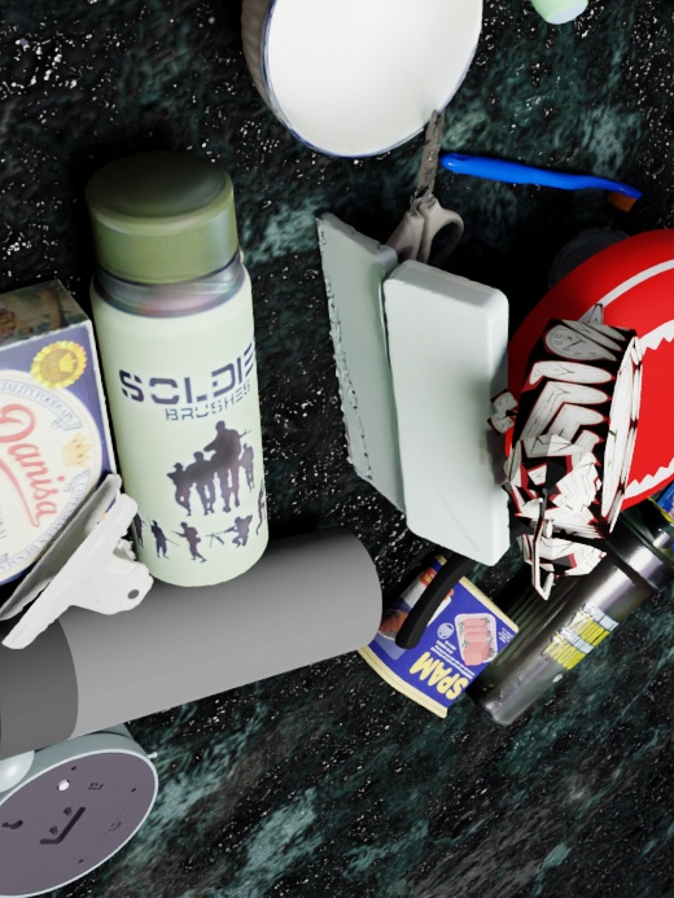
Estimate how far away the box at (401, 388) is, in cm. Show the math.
Edges: (326, 214), (494, 563)
Actual span across the line of sight ≈ 22.2 cm
Span in the image = √((494 - 326)² + (563 - 214)²) = 387 px
Focal length ≈ 1190 px
Depth = focal length · actual span / span in the image = 1190 · 22.2 / 387 = 68.3 cm
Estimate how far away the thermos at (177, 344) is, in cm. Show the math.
Edges: (158, 152), (196, 587)
Actual span across the line of sight ≈ 22.4 cm
Span in the image = √((196 - 158)² + (587 - 152)²) = 437 px
Depth = focal length · actual span / span in the image = 1190 · 22.4 / 437 = 61.0 cm
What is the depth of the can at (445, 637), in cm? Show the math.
Edges: (480, 591), (393, 688)
Actual span across the line of sight ≈ 10.1 cm
Span in the image = √((480 - 393)² + (688 - 591)²) = 130 px
Depth = focal length · actual span / span in the image = 1190 · 10.1 / 130 = 92.5 cm
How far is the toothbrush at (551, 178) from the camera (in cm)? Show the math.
Edges: (440, 155), (638, 199)
Actual span across the line of sight ≈ 12.6 cm
Span in the image = √((638 - 440)² + (199 - 155)²) = 203 px
Depth = focal length · actual span / span in the image = 1190 · 12.6 / 203 = 73.9 cm
